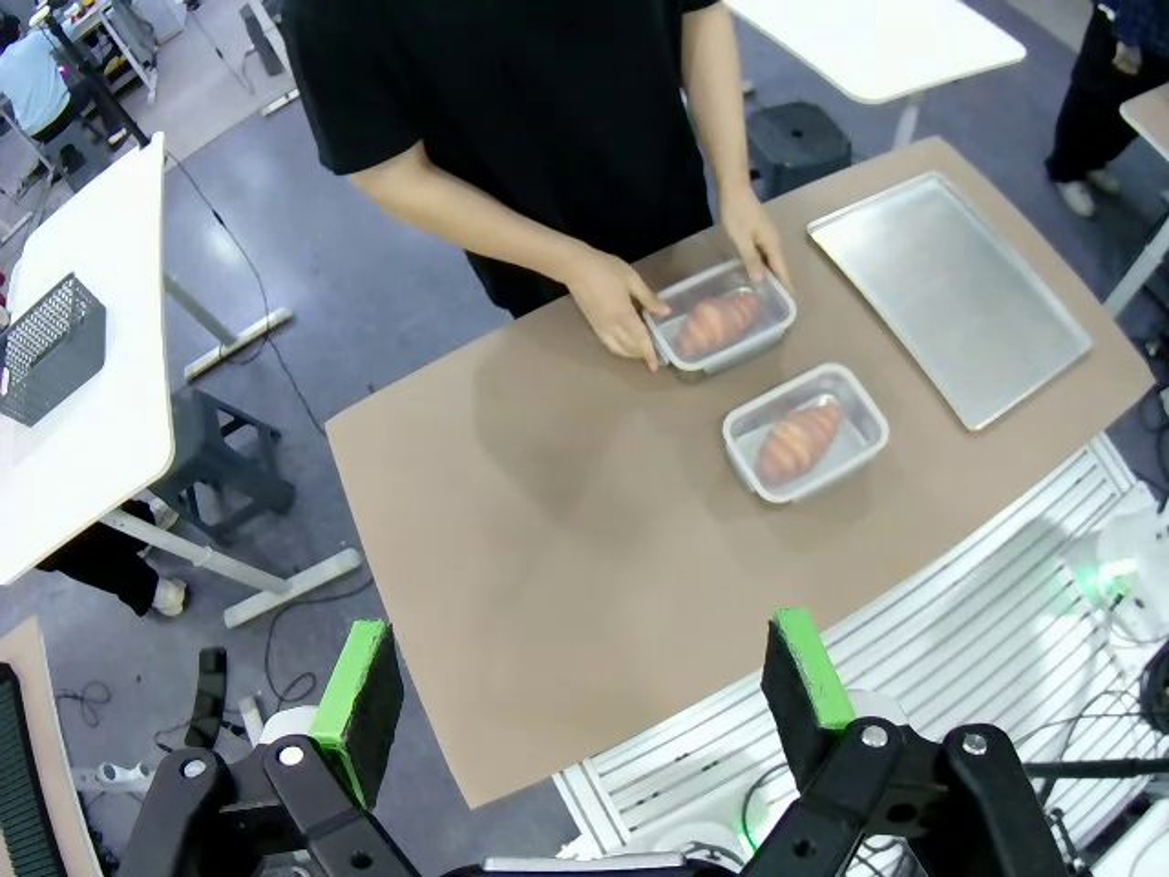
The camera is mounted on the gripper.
so where's the croissant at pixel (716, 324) relative to the camera? x, y, z please, in mm, axes x right, y down, z forward. Answer: (180, -169, 878)
